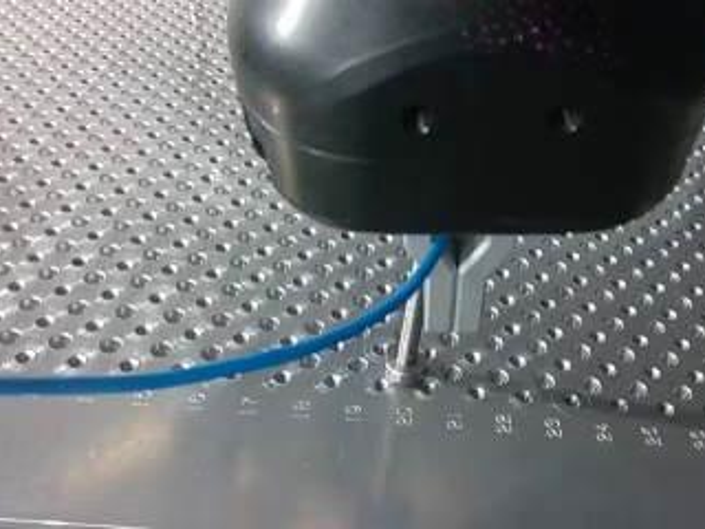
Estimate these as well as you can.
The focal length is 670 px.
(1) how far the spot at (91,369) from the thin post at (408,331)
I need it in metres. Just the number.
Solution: 0.125
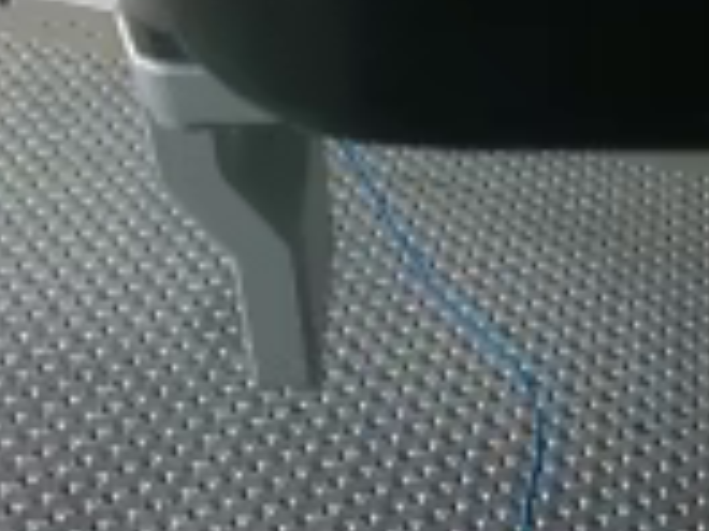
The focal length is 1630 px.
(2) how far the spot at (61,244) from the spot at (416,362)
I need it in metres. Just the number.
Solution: 0.214
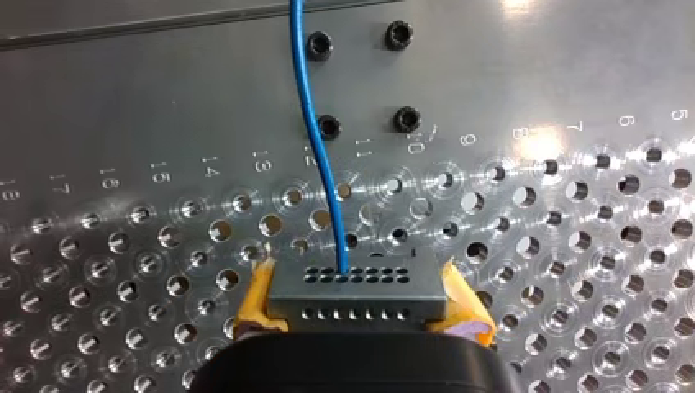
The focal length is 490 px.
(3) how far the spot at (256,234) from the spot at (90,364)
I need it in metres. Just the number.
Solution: 0.088
